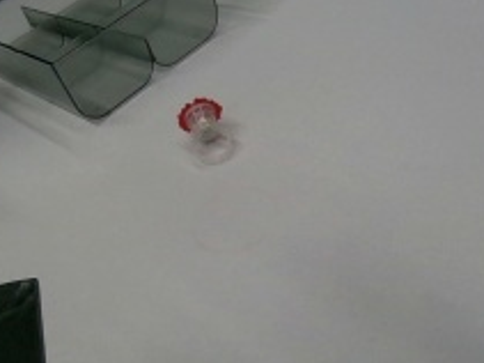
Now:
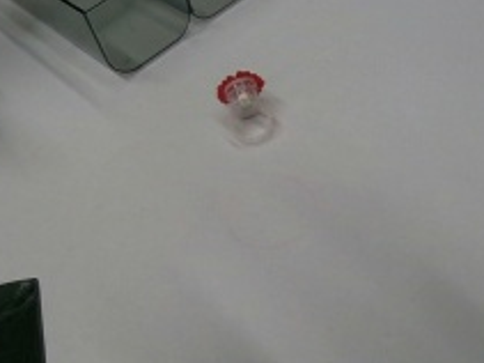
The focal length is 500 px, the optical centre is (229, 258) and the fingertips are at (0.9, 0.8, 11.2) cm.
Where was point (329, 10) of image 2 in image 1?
[281, 44]
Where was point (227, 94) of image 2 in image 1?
[187, 121]
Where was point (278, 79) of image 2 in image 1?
[238, 106]
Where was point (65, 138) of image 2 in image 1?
[39, 183]
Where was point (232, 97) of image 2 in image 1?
[192, 123]
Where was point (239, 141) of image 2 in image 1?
[202, 162]
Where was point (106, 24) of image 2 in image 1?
[77, 81]
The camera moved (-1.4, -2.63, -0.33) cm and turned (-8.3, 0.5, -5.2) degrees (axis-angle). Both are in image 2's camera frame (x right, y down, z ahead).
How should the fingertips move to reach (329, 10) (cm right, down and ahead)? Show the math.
Same point in image 1: (281, 44)
Lens distortion: small
With the camera's turn undone = (281, 44) rotated by (8.3, -0.5, 5.2) degrees = (305, -42)
Shift in y = -42 - 10 = -52 px
Pixels from centre = -42 - 258 = -300 px
Depth = (focal length * move down - pixels from centre * move ahead) / shift = (500 * (-2.63) - (-300) * (-0.33)) / (-52) = (-1315 - 99) / (-52) = -1414 / (-52) = 27.2 cm
Right of the camera: about 5.5 cm
Down from the camera: about -13.6 cm
Offset = (right, down, depth) - fingertips = (5.5, -13.6, 27.2) - (0.9, 0.8, 11.2) = (4.6, -14.4, 16.0) cm
Between the fingers? no
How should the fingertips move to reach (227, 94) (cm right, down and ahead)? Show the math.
Same point in image 1: (187, 121)
Lens distortion: small
With the camera's turn undone = (187, 121) rotated by (8.3, -0.5, 5.2) degrees = (197, 36)
Shift in y = 36 - 94 = -58 px
Pixels from centre = 36 - 258 = -222 px
Depth = (focal length * move down - pixels from centre * move ahead) / shift = (500 * (-2.63) - (-222) * (-0.33)) / (-58) = (-1315 - 73.26) / (-58) = -1388.26 / (-58) = 23.9 cm
Right of the camera = (x - centre x) * depth / focal length = (227 - 229) * 23.9 / 500 = -0.1 cm
Down from the camera = (y - centre y) * depth / focal length = (94 - 258) * 23.9 / 500 = -7.8 cm
Offset = (right, down, depth) - fingertips = (-0.1, -7.8, 23.9) - (0.9, 0.8, 11.2) = (-1.0, -8.6, 12.7) cm
Between the fingers? no
